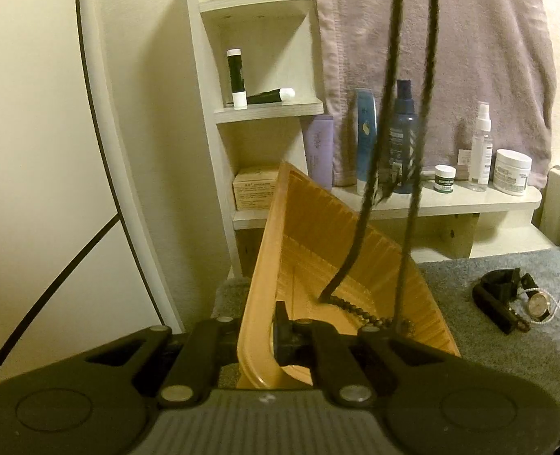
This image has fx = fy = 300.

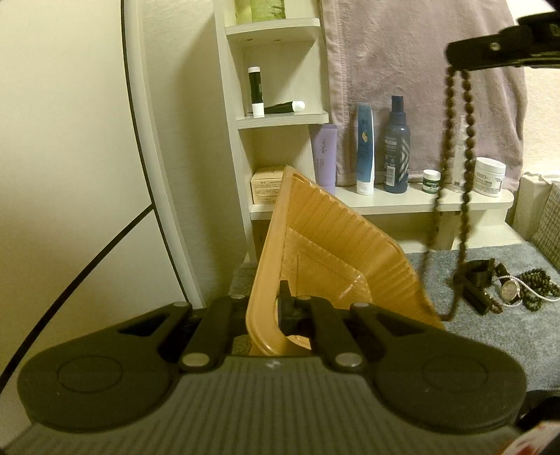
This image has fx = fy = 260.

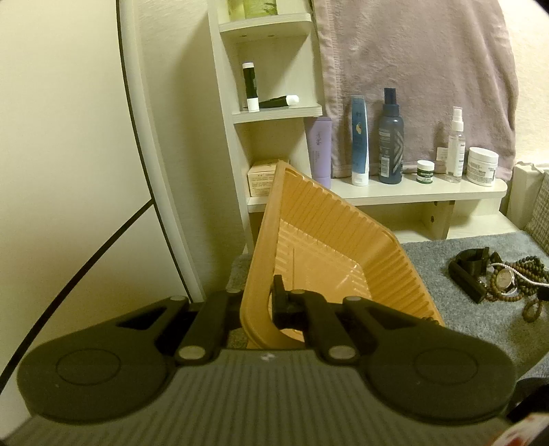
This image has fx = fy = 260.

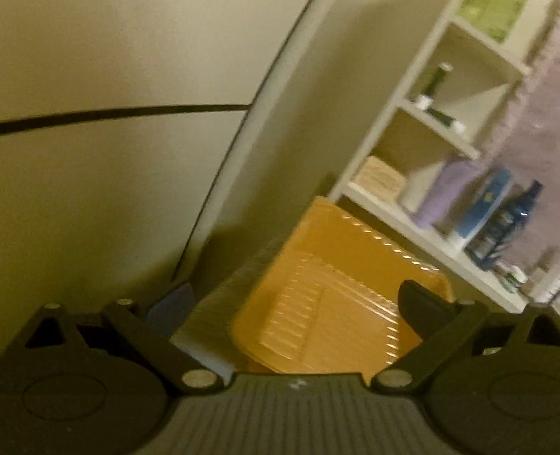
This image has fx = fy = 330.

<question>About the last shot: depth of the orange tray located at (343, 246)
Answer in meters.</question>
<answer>0.402 metres.</answer>
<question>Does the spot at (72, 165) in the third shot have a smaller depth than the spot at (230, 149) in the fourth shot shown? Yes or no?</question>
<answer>Yes.</answer>
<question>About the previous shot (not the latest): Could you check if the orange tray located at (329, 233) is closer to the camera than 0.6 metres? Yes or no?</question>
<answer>Yes.</answer>
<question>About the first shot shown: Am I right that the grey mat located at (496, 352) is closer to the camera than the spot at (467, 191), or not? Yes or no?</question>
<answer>Yes.</answer>
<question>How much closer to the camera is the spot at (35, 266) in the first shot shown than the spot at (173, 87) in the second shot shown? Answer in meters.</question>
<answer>0.145 metres.</answer>
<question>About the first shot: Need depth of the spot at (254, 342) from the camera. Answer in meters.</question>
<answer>0.105 metres.</answer>
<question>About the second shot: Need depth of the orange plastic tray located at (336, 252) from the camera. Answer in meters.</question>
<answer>0.362 metres.</answer>
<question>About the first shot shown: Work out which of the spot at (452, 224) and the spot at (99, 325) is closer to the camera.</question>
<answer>The spot at (99, 325).</answer>
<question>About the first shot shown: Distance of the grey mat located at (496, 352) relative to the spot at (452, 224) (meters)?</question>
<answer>0.231 metres.</answer>
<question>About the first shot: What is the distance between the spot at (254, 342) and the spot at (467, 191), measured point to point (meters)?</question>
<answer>0.411 metres.</answer>
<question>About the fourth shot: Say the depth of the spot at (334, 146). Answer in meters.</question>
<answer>0.490 metres.</answer>
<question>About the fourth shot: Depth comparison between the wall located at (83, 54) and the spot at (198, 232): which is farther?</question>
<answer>The spot at (198, 232).</answer>
